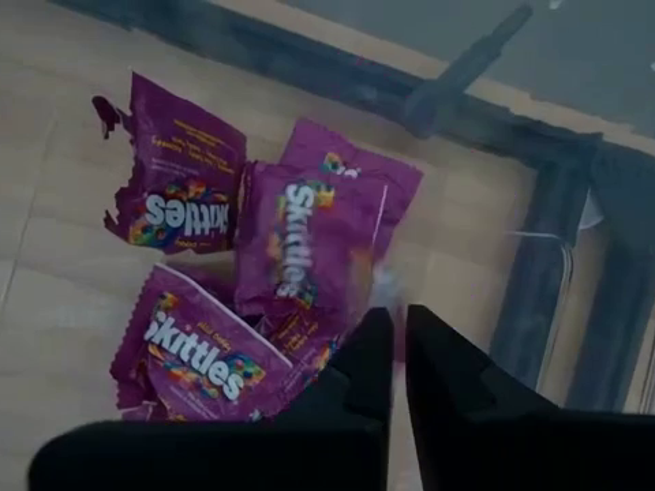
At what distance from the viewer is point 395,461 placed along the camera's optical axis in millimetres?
247

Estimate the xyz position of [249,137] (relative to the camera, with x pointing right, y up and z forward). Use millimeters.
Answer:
(-41, 57, 236)

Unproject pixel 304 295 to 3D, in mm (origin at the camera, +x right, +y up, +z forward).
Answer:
(-11, -24, 212)

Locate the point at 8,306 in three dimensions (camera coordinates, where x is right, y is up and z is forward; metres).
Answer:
(-0.160, -0.031, 0.226)

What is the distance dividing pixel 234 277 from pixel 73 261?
86 mm

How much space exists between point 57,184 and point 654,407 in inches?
14.17

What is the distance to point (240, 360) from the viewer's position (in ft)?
0.673

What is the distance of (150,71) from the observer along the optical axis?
232 mm

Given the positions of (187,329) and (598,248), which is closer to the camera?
(187,329)

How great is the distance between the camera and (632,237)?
245 millimetres

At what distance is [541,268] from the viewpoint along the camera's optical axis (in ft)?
0.814

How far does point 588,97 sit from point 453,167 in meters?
0.093

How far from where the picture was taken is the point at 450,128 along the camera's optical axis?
238 millimetres

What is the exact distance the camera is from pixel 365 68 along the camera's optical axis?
0.225m

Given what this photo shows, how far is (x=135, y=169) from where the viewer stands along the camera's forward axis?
0.527ft

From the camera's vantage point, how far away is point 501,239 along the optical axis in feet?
0.820

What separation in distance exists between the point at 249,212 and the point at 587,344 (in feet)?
0.685

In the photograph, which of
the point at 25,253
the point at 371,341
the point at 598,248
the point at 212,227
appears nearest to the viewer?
the point at 371,341

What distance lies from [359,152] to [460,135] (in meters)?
0.058

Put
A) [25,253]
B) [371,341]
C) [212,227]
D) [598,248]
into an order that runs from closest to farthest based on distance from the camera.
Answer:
1. [371,341]
2. [212,227]
3. [25,253]
4. [598,248]

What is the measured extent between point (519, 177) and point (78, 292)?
24.6 centimetres

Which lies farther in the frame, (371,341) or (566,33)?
(566,33)

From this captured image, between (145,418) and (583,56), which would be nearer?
(145,418)
